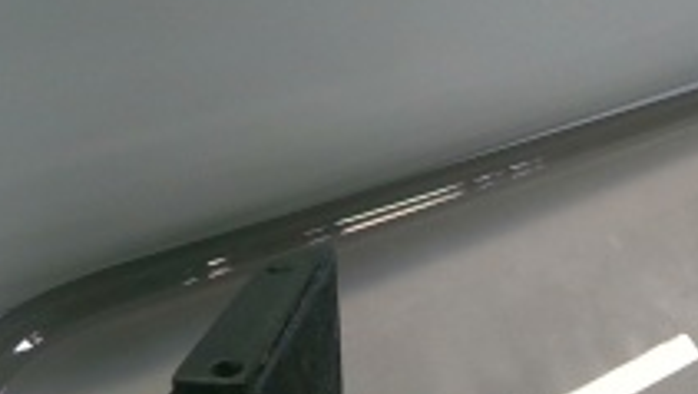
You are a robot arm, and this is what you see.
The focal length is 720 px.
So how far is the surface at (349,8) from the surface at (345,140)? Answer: 0.034 meters
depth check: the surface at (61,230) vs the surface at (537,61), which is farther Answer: the surface at (537,61)
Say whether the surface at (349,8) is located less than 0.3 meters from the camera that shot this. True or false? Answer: true
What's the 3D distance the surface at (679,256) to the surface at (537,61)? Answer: 0.060 meters
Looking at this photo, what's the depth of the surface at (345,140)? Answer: 0.155 meters
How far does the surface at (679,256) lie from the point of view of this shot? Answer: 0.168 meters
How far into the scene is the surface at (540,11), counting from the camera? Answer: 0.151 meters
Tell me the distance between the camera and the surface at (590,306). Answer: 0.157 meters
